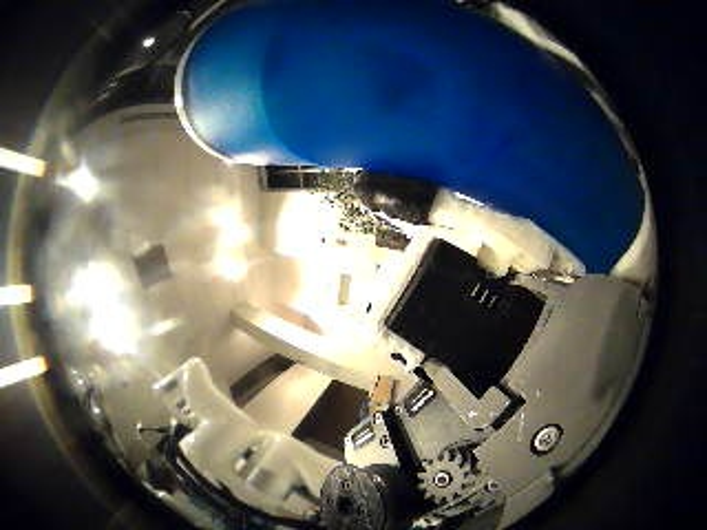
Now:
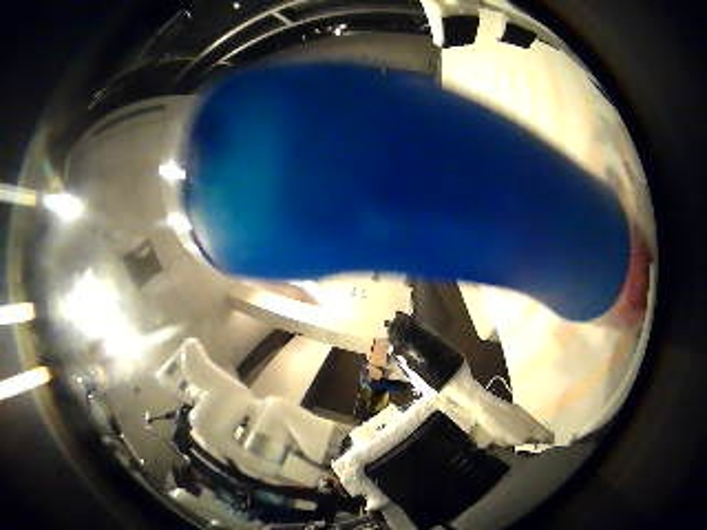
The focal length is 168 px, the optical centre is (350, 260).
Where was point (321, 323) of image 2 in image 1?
[322, 354]
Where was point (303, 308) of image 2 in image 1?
[305, 335]
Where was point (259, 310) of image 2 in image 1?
[261, 331]
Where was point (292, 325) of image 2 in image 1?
[293, 352]
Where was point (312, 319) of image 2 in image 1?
[313, 348]
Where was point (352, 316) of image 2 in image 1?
[356, 349]
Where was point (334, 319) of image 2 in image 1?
[338, 350]
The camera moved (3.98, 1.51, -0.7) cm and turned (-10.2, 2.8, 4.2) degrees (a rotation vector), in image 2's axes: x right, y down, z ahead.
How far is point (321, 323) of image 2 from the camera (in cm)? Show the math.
In image 1: (322, 354)
Lens distortion: too large to triangulate
Estimated depth ≈ 319.1 cm
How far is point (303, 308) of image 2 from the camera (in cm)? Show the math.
In image 1: (305, 335)
Lens distortion: small
Corrected for the turn = (305, 335) rotated by (10.2, -2.8, -4.2) degrees = (303, 305)
Disparity in y = 305 − 308 = -3 px, too small to triangulate
Estimated depth ≈ 347.7 cm
